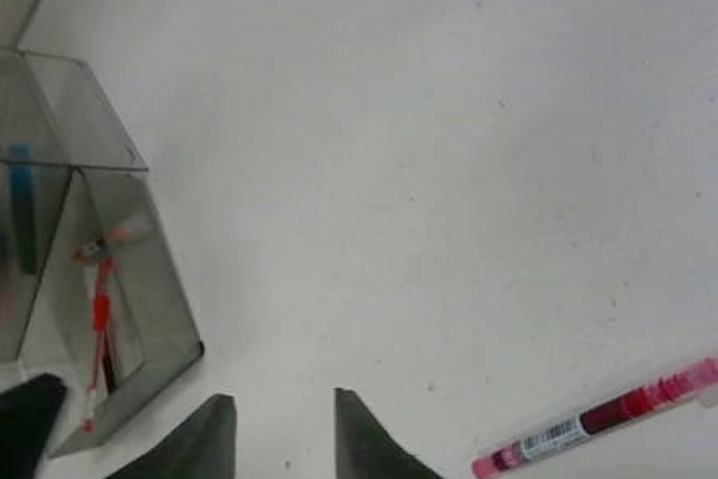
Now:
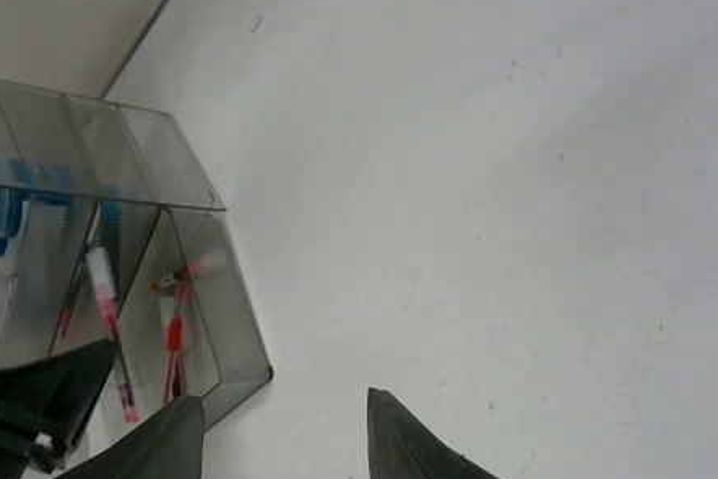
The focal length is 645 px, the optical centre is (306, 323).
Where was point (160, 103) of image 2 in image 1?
[73, 49]
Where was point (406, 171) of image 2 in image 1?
[334, 123]
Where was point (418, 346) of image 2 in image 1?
[352, 320]
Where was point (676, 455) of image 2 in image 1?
[629, 445]
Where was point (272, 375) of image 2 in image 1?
[203, 351]
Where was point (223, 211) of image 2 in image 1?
[144, 171]
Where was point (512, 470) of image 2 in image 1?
[454, 457]
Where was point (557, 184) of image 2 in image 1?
[498, 137]
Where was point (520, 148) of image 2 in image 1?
[457, 95]
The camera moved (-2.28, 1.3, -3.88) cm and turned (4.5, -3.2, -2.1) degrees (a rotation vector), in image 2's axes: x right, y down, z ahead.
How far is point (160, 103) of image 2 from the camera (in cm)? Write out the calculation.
Same point in image 1: (73, 49)
Lens distortion: small
Without the rotation = (73, 49) rotated by (-4.5, 3.2, 2.1) degrees = (128, 104)
Disparity in x = 128 - 160 = -32 px
Pixels from centre = 128 - 306 = -178 px
Depth = (focal length · move right - pixels from centre · move ahead) / disparity = (645 · (-2.28) - (-178) · (-3.88)) / (-32) = (-1470.6 - 690.64) / (-32) = -2161.24 / (-32) = 67.5 cm
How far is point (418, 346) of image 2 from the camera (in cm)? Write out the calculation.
Same point in image 1: (352, 320)
Lens distortion: small
Without the rotation = (352, 320) rotated by (-4.5, 3.2, 2.1) degrees = (388, 373)
Disparity in x = 388 - 418 = -30 px
Pixels from centre = 388 - 306 = 82 px
Depth = (focal length · move right - pixels from centre · move ahead) / disparity = (645 · (-2.28) - 82 · (-3.88)) / (-30) = (-1470.6 - (-318.16)) / (-30) = -1152.44 / (-30) = 38.4 cm
